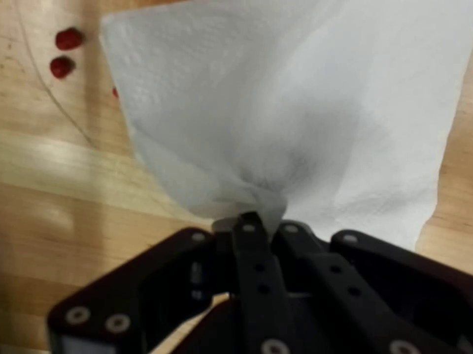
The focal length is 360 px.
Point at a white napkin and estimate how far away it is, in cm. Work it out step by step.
Position in the image: (289, 95)
Edges: (127, 124), (450, 124)
Apparent span = 450 − 127 = 323 px
True span ≈ 13.8 cm
Depth = focal length × true span ÷ apparent span = 360 × 13.8 ÷ 323 = 15.4 cm
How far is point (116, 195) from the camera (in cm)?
17.0
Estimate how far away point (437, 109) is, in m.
0.153
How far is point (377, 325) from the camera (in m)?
0.075
